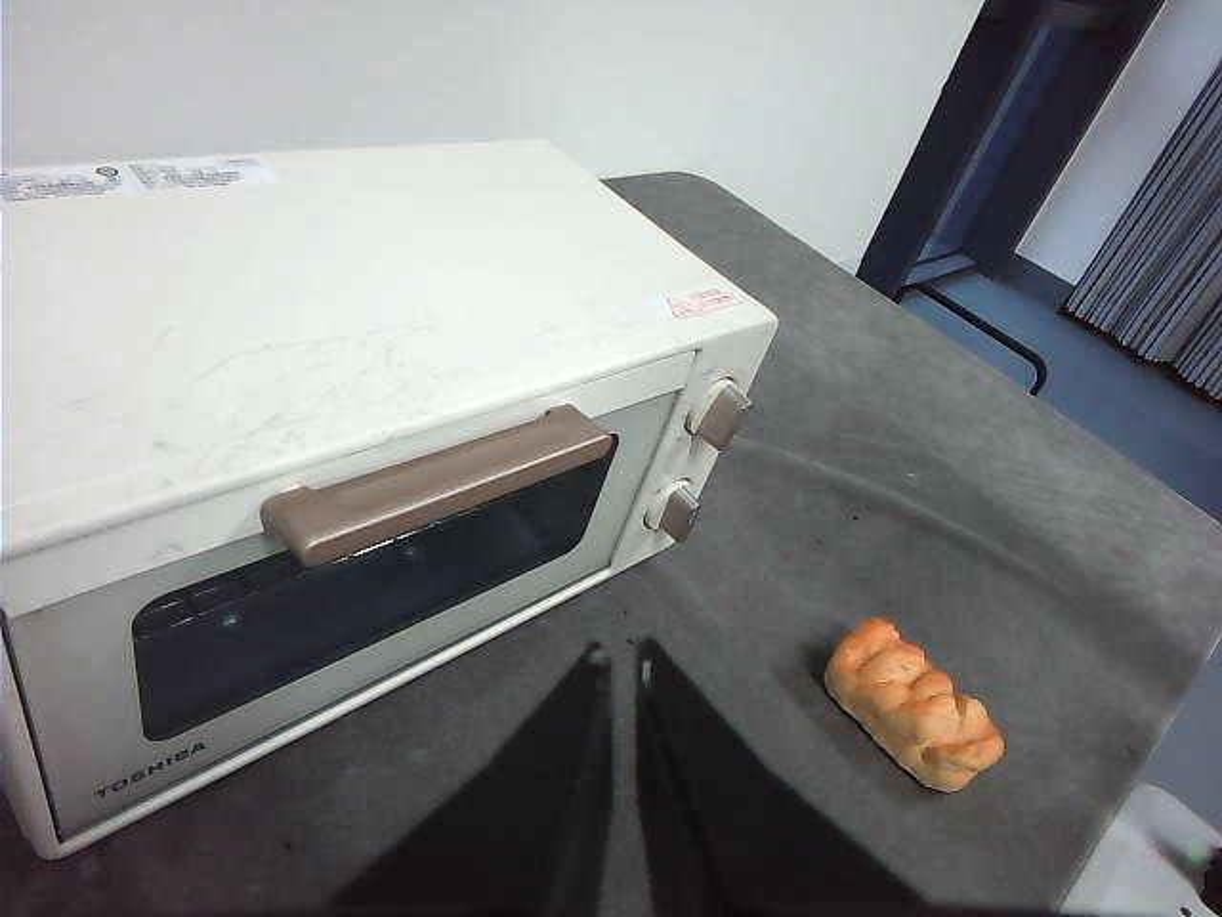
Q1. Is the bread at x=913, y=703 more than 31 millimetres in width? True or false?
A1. True

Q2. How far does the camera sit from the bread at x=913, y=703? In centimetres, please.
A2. 50

